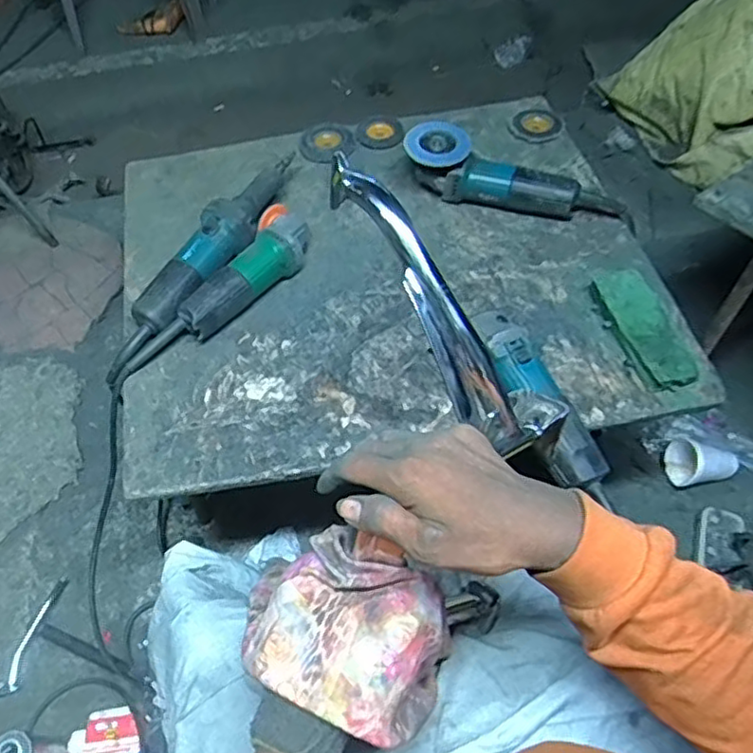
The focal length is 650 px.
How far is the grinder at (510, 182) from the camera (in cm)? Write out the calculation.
Endpoints: (420, 123), (624, 217)
True size ≈ 34.7 cm
Size in the image = √((624 - 420)² + (217 - 123)²) = 225 px
Distance from the camera = focal length × true size / size in the image = 650 × 34.7 / 225 = 100.2 cm
